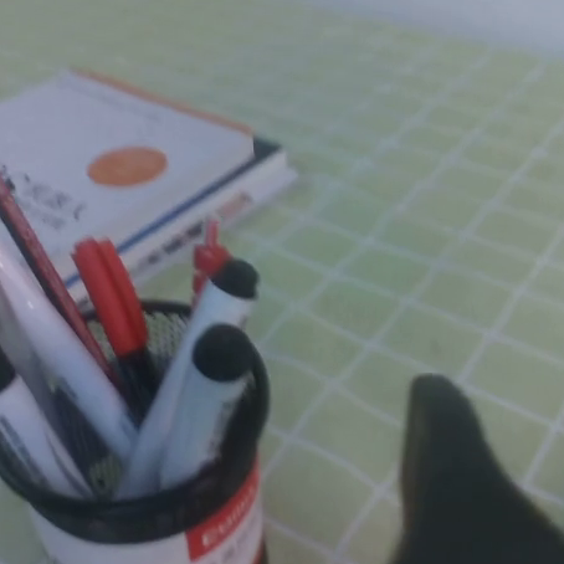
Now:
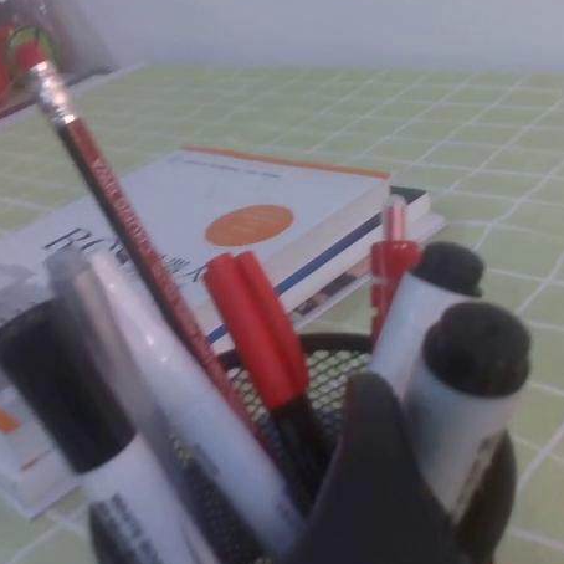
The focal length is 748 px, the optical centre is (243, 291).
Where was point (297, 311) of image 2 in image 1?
[163, 247]
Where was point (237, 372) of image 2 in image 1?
[94, 323]
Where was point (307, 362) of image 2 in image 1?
[147, 320]
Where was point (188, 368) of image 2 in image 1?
[57, 326]
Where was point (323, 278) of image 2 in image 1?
[187, 221]
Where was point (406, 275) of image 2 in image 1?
[208, 278]
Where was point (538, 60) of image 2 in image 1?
[405, 18]
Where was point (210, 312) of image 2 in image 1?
hidden
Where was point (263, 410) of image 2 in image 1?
[113, 353]
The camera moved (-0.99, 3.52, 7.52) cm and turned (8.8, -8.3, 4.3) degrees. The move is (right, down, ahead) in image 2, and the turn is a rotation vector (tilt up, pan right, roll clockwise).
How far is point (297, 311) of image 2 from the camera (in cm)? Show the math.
Same point in image 1: (163, 247)
Lens distortion: small
Without the rotation = (163, 247) rotated by (-8.8, 8.3, -4.3) degrees = (273, 364)
Parallax in y = 364 - 311 = 53 px
Pixels from centre = 364 - 291 = 73 px
Depth = (focal length * move down - pixels from centre * move ahead) / parallax = (748 * 3.52 - 73 * 7.52) / 53 = (2632.96 - 548.96) / 53 = 2084 / 53 = 39.3 cm
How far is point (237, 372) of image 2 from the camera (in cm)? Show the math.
Same point in image 1: (94, 323)
Lens distortion: small
Without the rotation = (94, 323) rotated by (-8.8, 8.3, -4.3) degrees = (210, 445)
Parallax in y = 445 - 372 = 73 px
Pixels from centre = 445 - 291 = 154 px
Depth = (focal length * move down - pixels from centre * move ahead) / parallax = (748 * 3.52 - 154 * 7.52) / 73 = (2632.96 - 1158.08) / 73 = 1474.88 / 73 = 20.2 cm
